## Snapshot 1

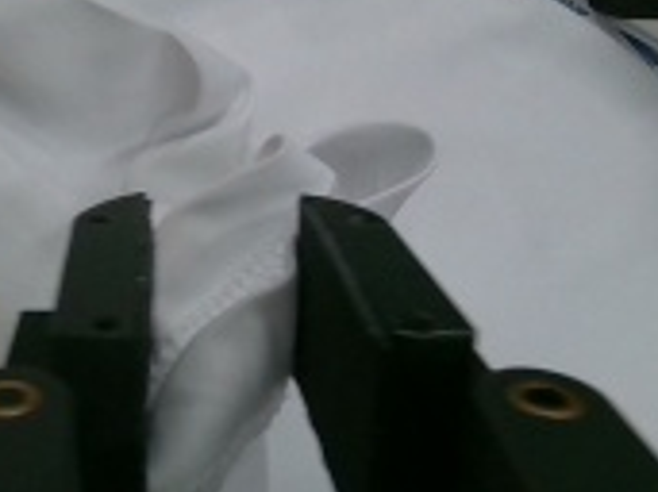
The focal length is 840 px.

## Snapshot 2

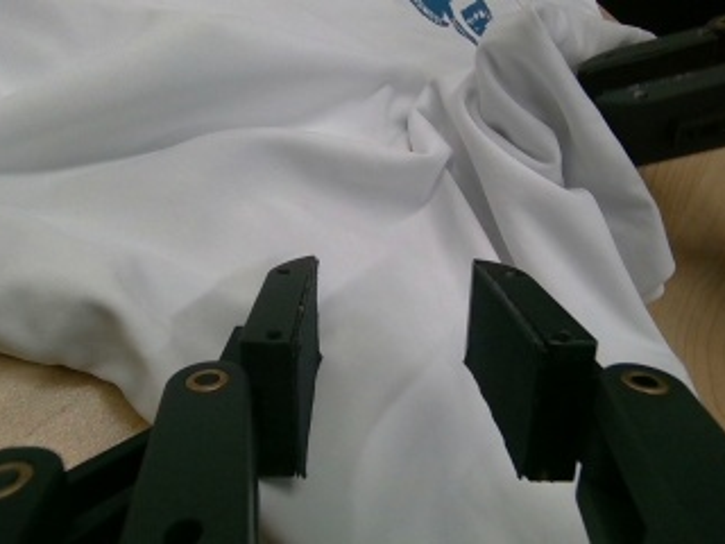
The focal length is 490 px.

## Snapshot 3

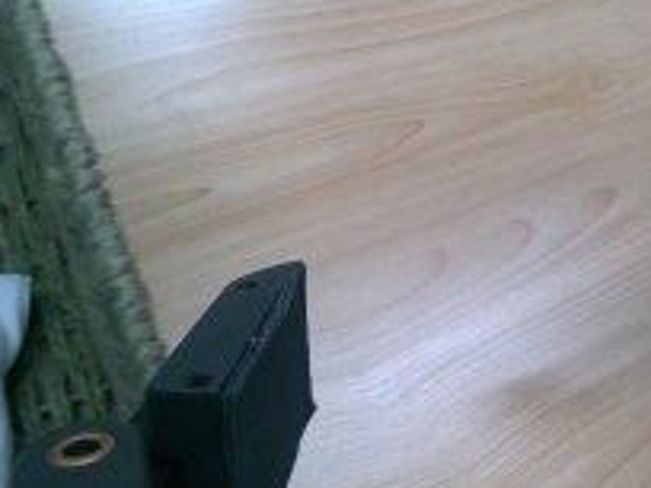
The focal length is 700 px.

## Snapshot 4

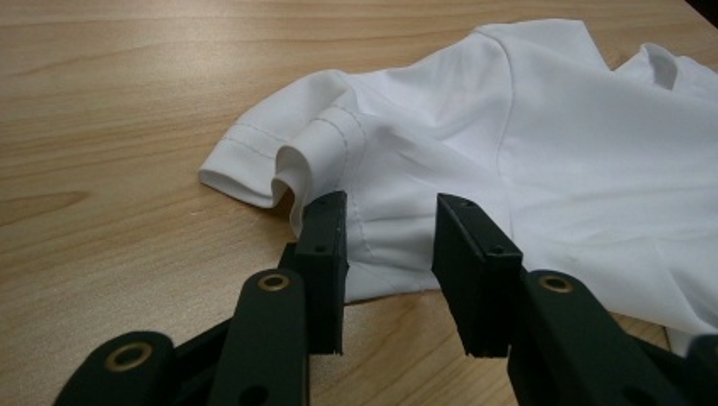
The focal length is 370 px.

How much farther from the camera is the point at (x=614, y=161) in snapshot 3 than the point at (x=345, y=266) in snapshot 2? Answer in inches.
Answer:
7.5 in.
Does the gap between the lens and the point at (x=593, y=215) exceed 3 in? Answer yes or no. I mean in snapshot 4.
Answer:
Yes.
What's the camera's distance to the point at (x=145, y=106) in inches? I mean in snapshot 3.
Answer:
11.5 in.
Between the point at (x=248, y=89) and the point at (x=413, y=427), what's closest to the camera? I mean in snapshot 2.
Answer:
The point at (x=413, y=427).
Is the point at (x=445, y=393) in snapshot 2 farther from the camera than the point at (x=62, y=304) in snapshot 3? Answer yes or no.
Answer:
No.
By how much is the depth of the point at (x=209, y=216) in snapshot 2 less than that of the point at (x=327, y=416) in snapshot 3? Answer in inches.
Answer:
5.0 in.
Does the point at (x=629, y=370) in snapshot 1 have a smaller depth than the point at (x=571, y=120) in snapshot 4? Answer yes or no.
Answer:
No.
